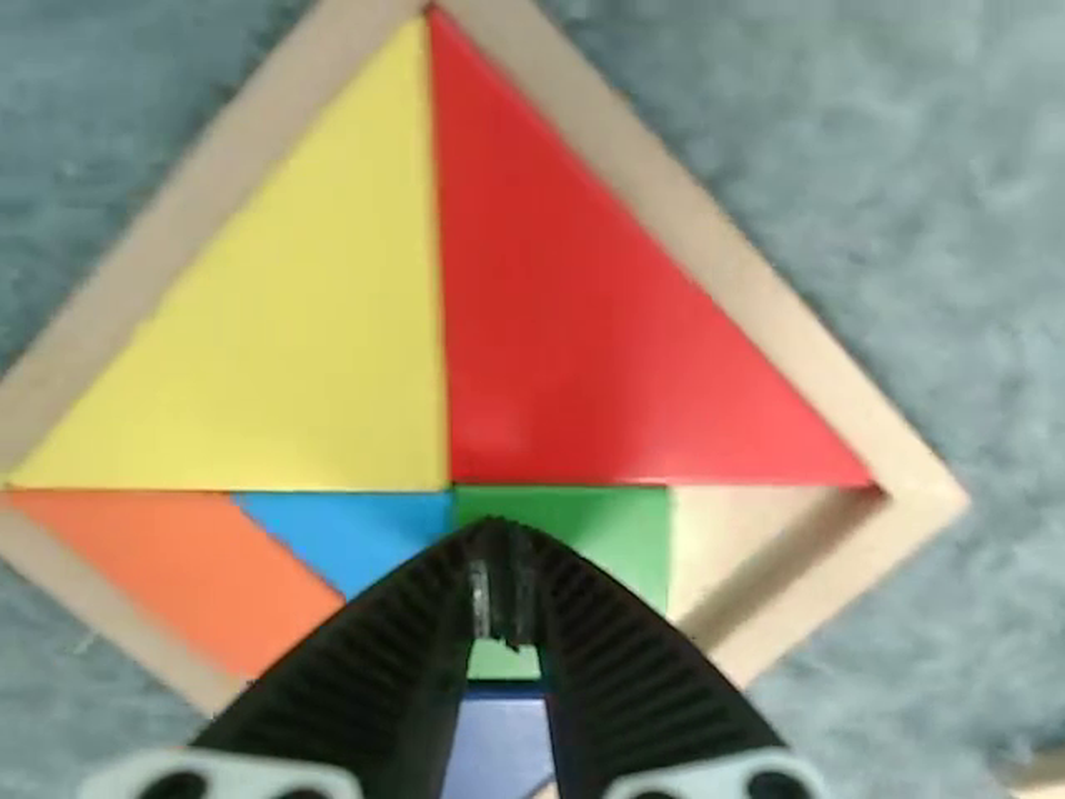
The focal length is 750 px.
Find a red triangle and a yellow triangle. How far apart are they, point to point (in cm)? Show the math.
Red triangle: at (596, 367), depth: about 11.3 cm
Yellow triangle: at (287, 365), depth: about 11.2 cm
Offset across the image: about 4.6 cm
Depth offset = 11.3 - 11.2 = 0.1 cm
Total distance = sqrt(offset across the image^2 + depth offset^2) = sqrt(4.6^2 + 0.1^2) = 4.6 cm
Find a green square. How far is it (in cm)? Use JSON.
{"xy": [616, 525], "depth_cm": 12.0}
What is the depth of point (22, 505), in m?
0.119
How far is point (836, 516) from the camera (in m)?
0.126
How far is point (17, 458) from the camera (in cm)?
11.7
